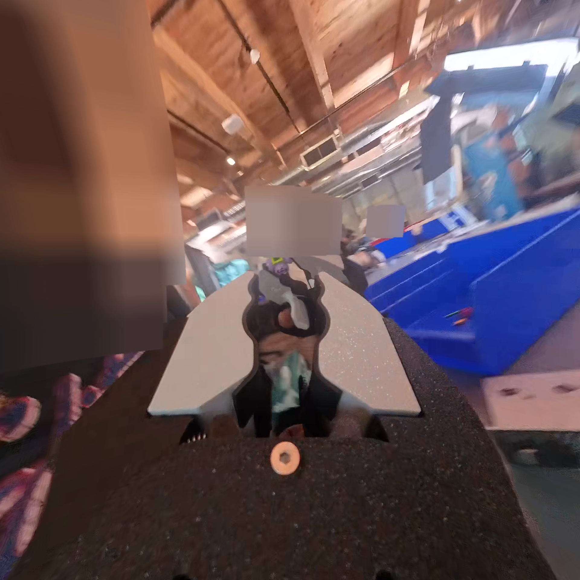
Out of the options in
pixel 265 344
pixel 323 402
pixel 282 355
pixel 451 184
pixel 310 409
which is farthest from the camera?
pixel 451 184

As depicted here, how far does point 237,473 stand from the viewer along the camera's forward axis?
1.87 inches

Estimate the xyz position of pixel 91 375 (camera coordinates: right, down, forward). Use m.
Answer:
(-0.180, 0.077, 0.220)

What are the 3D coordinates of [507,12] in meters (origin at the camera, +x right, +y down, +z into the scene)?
(2.956, -3.765, 3.305)

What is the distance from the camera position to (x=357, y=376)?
0.072 metres

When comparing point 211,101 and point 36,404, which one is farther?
point 211,101

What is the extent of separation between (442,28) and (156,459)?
5.651 m

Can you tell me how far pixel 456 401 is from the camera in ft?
0.215

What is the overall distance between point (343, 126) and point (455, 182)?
15.304 feet

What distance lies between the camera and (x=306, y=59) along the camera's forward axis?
126.81 inches

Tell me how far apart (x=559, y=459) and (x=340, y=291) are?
155 mm

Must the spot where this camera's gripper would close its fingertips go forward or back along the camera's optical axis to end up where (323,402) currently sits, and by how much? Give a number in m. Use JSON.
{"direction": "back", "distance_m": 0.071}

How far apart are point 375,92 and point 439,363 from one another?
5.624m

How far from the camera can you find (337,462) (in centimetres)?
4.9

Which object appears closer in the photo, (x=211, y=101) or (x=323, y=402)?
(x=323, y=402)

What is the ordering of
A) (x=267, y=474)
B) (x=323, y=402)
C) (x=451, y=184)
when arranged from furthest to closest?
(x=451, y=184)
(x=323, y=402)
(x=267, y=474)

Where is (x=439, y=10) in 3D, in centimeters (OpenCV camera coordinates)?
(202.6, -378.1, 328.7)

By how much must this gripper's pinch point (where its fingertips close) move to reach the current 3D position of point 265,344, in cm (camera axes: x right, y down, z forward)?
(-2.4, 6.5, 10.7)

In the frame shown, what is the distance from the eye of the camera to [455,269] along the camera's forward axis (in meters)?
0.499

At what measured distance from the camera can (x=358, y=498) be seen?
0.146 feet

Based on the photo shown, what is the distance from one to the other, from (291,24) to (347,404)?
156.38 inches

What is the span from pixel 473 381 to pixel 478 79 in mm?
832

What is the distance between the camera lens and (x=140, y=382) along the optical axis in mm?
69

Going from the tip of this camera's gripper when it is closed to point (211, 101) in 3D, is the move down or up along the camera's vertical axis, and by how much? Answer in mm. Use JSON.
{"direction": "up", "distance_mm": 2138}

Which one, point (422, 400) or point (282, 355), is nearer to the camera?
point (422, 400)

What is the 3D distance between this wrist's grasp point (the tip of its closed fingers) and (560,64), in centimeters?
91.7

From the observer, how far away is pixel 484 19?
3.511 metres
